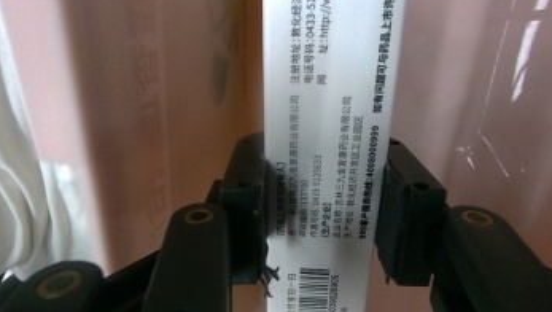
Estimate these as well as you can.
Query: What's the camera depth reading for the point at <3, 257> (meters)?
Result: 0.262
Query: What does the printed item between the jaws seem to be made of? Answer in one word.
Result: Cardboard
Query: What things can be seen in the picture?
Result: A narrow white box with printed text and a barcode, two black gripper fingers, pinkish surfaces behind, and something white at the left edge.
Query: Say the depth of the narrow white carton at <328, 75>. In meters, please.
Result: 0.078
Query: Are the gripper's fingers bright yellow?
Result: No, the gripper's fingers are black.
